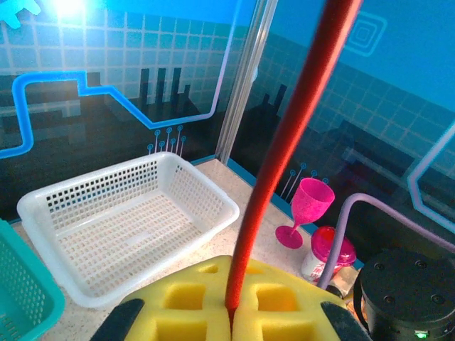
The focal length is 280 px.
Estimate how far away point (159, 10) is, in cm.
53.9
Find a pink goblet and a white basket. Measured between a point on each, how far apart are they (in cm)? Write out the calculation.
Pink goblet: pixel (307, 206), depth ≈ 60.5 cm
White basket: pixel (106, 227), depth ≈ 58.9 cm
Difference across the image ≈ 43.5 cm
Depth difference = 60.5 − 58.9 = 1.6 cm
Distance = √(difference across the image² + depth difference²) = √(43.5² + 1.6²) = 43.5 cm
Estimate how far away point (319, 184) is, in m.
0.644
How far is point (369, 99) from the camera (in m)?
0.602
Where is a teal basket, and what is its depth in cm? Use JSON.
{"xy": [32, 300], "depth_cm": 40.1}
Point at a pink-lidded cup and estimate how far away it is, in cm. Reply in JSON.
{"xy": [313, 264], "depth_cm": 58.2}
